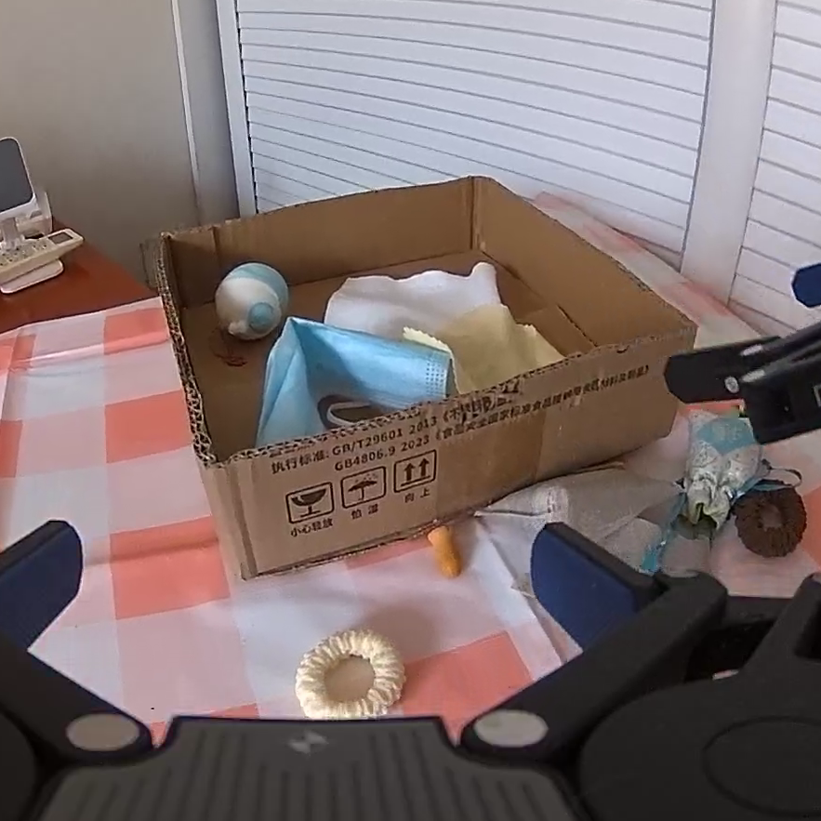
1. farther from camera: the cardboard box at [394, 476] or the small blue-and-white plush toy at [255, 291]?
small blue-and-white plush toy
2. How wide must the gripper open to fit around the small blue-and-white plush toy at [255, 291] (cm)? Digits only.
4.5
